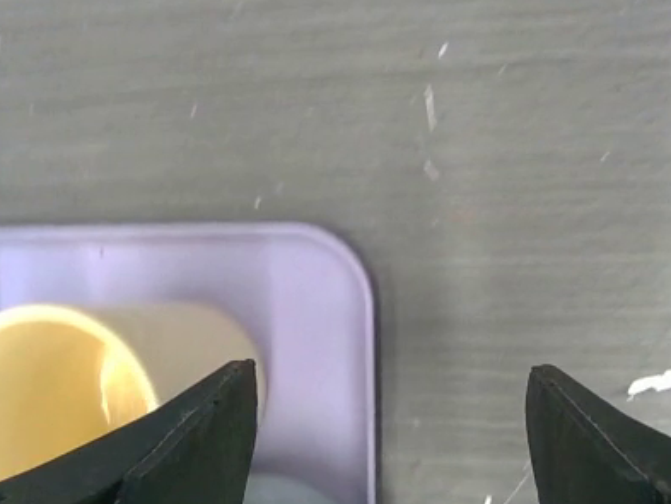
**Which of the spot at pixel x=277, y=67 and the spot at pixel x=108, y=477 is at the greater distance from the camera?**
The spot at pixel x=277, y=67

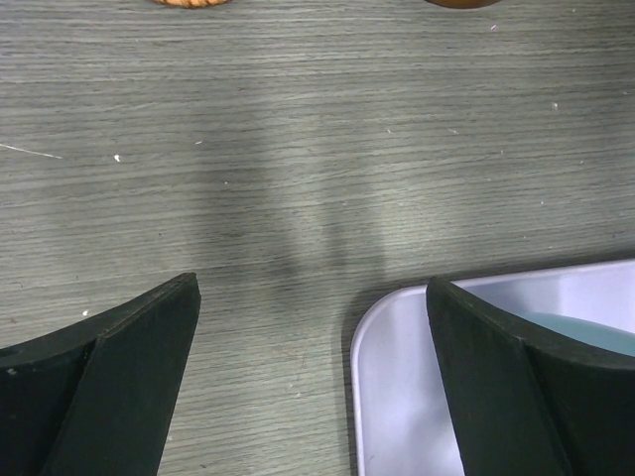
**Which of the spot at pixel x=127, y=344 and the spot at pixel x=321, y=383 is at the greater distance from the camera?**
The spot at pixel x=321, y=383

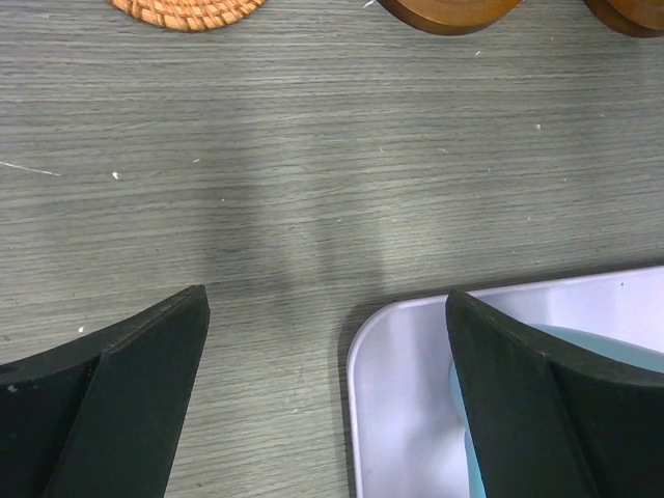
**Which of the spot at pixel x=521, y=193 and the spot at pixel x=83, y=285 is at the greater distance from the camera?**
The spot at pixel x=521, y=193

